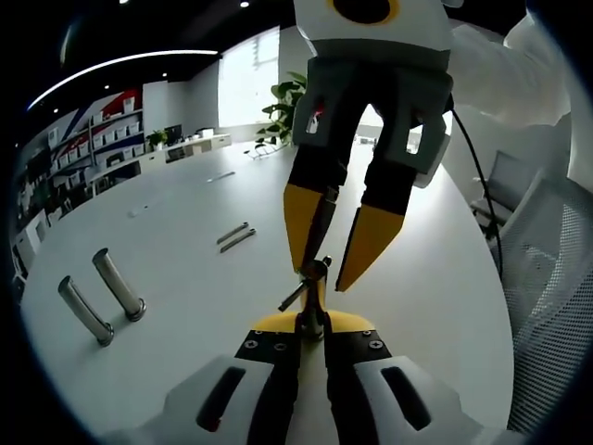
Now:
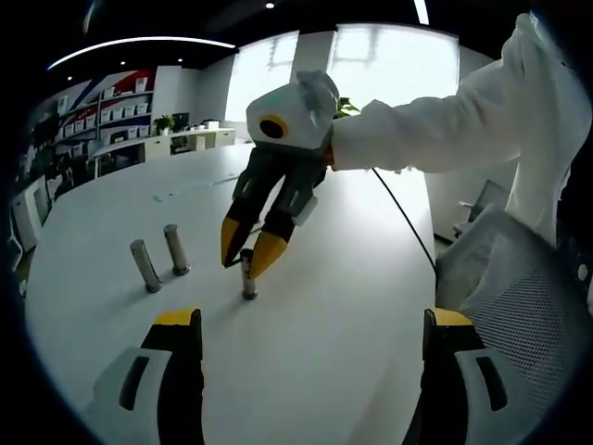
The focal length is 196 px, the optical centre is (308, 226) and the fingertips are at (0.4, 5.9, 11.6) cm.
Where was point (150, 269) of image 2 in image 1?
[91, 316]
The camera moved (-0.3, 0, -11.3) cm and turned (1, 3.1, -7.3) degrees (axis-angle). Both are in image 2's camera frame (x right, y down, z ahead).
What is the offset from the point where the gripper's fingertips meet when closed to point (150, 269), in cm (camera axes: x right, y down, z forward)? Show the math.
In image 1: (91, 316)
Lens distortion: too large to triangulate
Depth by eye ≈ 16.7 cm
Right of the camera ≈ -18.1 cm
Down from the camera ≈ 5.0 cm
Offset = (right, down, depth) − fingertips = (-18.1, 5.0, 16.7) − (0.4, 5.9, 11.6) = (-18.5, -0.9, 5.1) cm
Between the fingers? no
